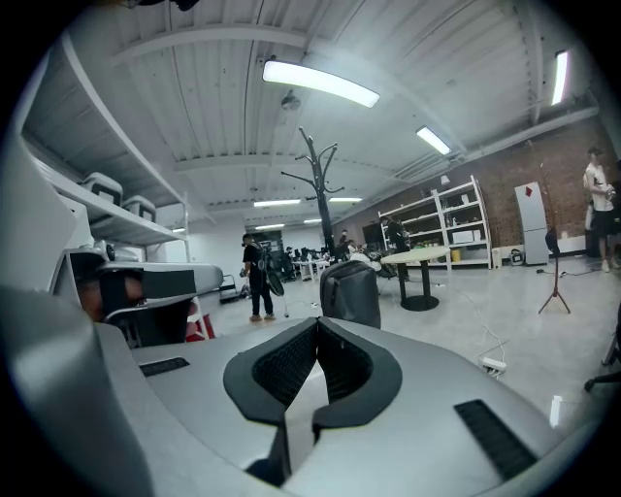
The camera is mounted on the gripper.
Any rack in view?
yes

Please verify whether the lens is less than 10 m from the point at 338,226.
yes

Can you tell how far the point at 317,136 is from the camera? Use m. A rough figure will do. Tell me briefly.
Roughly 2.1 m from the viewpoint.

